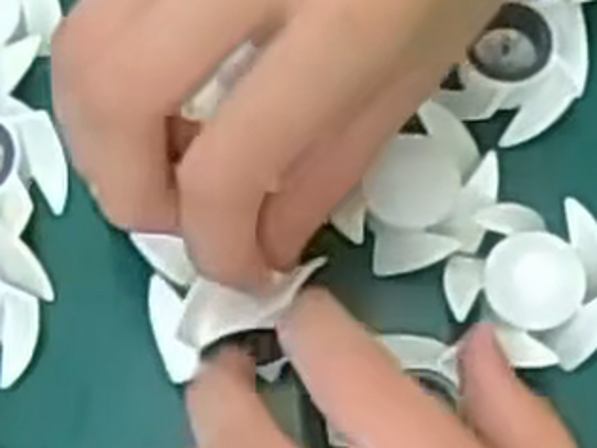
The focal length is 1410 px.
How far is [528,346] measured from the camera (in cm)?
33.6

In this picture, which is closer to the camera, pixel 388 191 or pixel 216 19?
pixel 216 19

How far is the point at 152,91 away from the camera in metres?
0.28

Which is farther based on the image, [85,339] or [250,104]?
[85,339]

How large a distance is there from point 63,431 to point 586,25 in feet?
0.55

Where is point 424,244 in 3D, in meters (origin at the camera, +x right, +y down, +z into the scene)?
(0.031, 0.005, 0.344)

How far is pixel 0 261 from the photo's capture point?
35.0cm

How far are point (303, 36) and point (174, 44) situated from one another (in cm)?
2.5

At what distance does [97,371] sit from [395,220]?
8.5 centimetres

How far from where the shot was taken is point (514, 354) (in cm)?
33.6

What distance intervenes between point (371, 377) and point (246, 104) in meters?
0.06

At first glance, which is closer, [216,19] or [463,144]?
[216,19]

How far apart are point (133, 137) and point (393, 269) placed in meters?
0.09

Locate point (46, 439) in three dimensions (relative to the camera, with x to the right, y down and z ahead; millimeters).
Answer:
(-63, 54, 351)

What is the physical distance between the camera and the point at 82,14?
0.29 metres

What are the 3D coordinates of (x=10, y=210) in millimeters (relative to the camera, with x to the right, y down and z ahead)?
(-71, -3, 351)

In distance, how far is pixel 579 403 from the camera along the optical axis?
13.65 inches

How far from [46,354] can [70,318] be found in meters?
0.01

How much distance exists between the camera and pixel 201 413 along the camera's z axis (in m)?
0.29

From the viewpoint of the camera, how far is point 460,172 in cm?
35.4

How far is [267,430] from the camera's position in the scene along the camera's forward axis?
0.907ft
